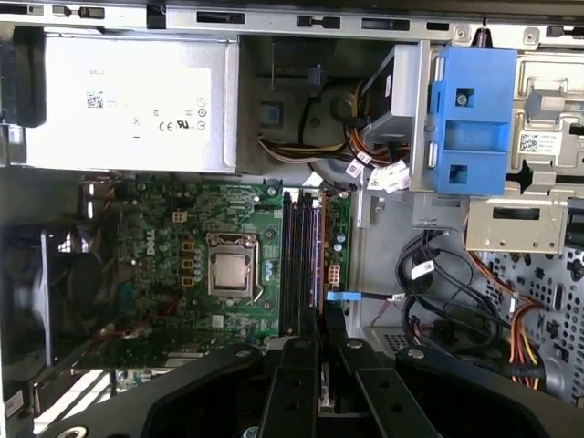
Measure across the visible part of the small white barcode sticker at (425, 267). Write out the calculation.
Real size ≈ 2.5 cm
Opposite edges: (411, 275), (434, 263)
Size in pixels = √((434 - 411)² + (275 - 263)²) = 26 px
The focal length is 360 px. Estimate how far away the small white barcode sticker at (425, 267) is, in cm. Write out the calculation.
Depth = focal length · real size / size in pixels = 360 · 2.5 / 26 = 34.6 cm
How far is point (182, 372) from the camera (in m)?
0.10
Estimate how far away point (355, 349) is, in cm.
11.8
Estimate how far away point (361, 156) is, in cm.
32.9
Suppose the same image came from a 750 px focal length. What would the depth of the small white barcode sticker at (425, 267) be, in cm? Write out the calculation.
Depth = focal length · real size / size in pixels = 750 · 2.5 / 26 = 72.1 cm
